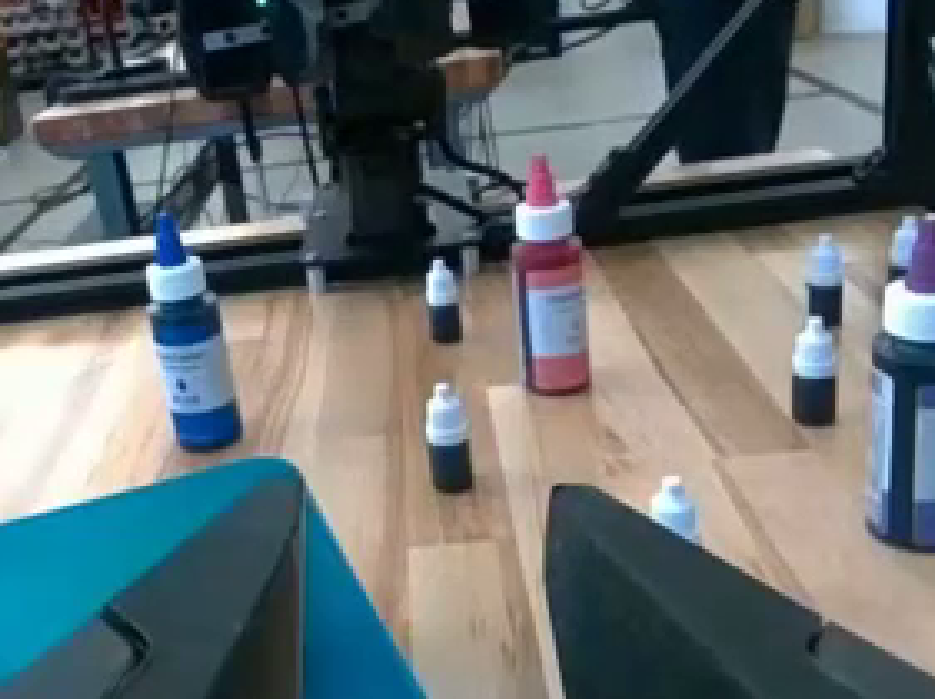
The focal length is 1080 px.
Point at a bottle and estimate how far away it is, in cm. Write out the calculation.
Position in the image: (926, 377)
Edge pixels: (918, 547), (930, 218)
Span in pixels = sqrt((930 - 918)^2 + (547 - 218)^2) = 329 px
Real span ≈ 12.1 cm
Depth = focal length * real span / span in pixels = 1080 * 12.1 / 329 = 39.7 cm
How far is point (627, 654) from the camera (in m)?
0.086
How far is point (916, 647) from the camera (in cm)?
35.1
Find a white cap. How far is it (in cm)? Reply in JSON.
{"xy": [447, 407], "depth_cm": 47.7}
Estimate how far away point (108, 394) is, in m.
0.659
